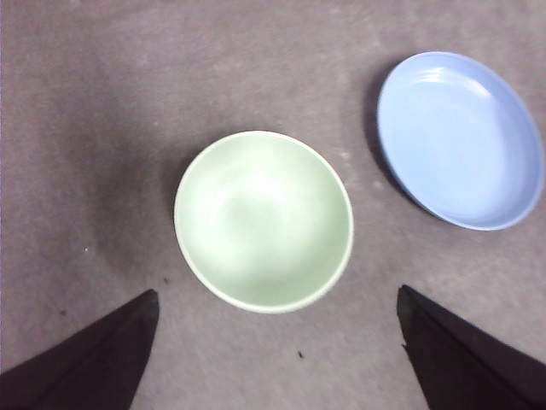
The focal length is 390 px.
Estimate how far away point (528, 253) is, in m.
0.417
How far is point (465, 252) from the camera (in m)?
0.394
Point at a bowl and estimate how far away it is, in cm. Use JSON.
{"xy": [264, 219], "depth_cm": 33.1}
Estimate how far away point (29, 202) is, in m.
0.296
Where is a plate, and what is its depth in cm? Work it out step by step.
Location: (461, 140)
Endpoints: (403, 60), (516, 223)
Span in pixels = √((516 - 403)² + (223 - 60)²) = 198 px
Real span ≈ 20.1 cm
Depth = focal length · real span / span in pixels = 390 · 20.1 / 198 = 39.6 cm
